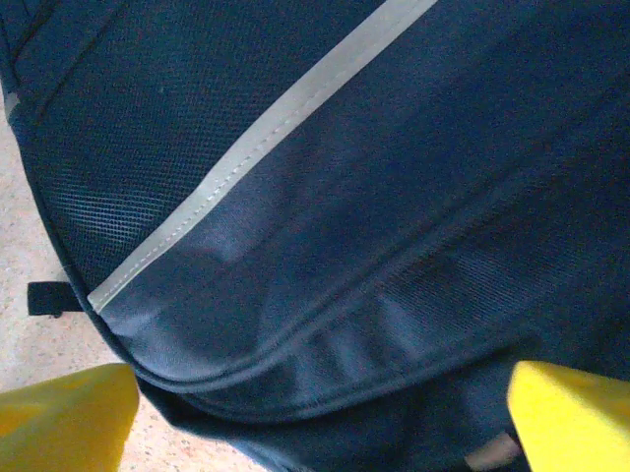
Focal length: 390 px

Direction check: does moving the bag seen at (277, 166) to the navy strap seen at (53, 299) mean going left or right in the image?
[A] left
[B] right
A

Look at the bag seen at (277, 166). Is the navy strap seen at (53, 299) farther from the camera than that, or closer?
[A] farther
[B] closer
A

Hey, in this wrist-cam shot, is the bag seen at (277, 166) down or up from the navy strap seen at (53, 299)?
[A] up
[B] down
A

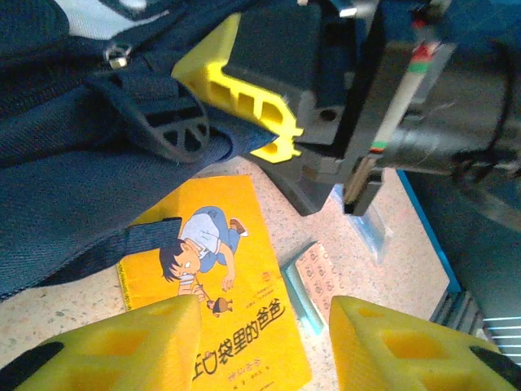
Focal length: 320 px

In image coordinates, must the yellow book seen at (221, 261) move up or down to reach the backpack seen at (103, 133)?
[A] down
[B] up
B

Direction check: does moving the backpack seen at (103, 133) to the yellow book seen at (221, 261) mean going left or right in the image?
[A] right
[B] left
A

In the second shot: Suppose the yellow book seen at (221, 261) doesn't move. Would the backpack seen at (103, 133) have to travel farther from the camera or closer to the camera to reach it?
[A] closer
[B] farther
B

